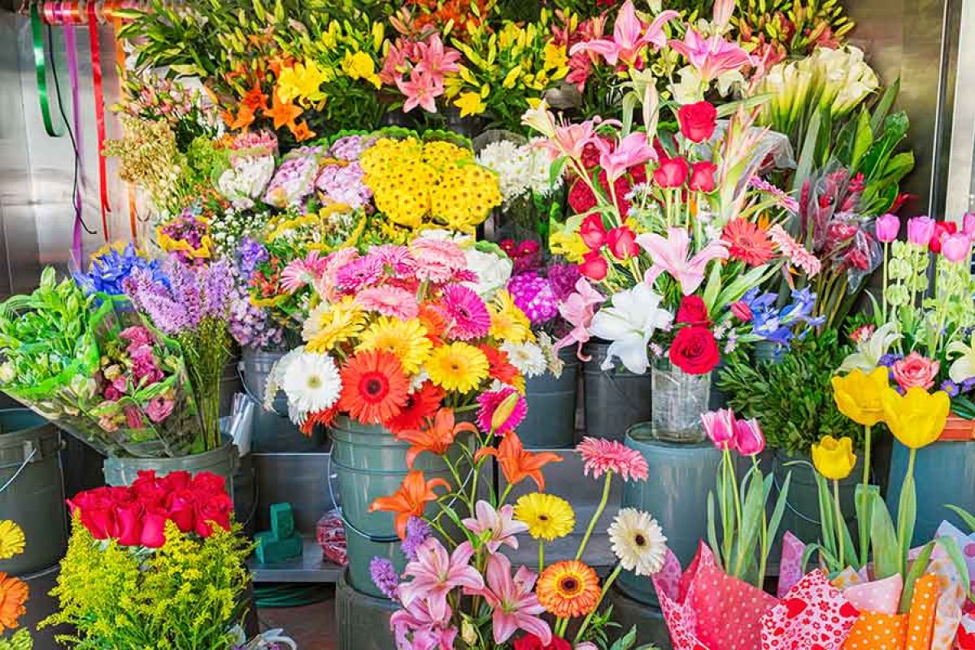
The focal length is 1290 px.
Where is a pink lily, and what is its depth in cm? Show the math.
Position in the image: (679, 258)
Endpoints: (637, 243), (726, 258)
Span in pixels = sqrt((726 - 637)^2 + (258 - 243)^2) = 90 px
Actual span: about 17.9 cm
Distance = focal length * actual span / span in pixels = 1290 * 17.9 / 90 = 256.6 cm
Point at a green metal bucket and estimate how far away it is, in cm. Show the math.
Position in the image: (368, 483)
Endpoints: (372, 426), (372, 594)
Span in pixels = 594 - 426 = 168 px
Actual span: about 33.4 cm
Distance = focal length * actual span / span in pixels = 1290 * 33.4 / 168 = 256.5 cm
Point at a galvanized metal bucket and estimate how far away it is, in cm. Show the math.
Position in the image: (671, 498)
Endpoints: (653, 605), (679, 444)
Span in pixels = sqrt((679 - 653)^2 + (605 - 444)^2) = 163 px
Actual span: about 33.7 cm
Distance = focal length * actual span / span in pixels = 1290 * 33.7 / 163 = 266.7 cm
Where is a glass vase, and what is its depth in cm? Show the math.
Position in the image: (677, 402)
Endpoints: (667, 360), (682, 441)
Span in pixels = sqrt((682 - 667)^2 + (441 - 360)^2) = 82 px
Actual span: about 17.5 cm
Distance = focal length * actual span / span in pixels = 1290 * 17.5 / 82 = 275.3 cm
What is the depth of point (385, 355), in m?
2.335
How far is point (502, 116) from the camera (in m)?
3.836
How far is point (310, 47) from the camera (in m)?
3.653
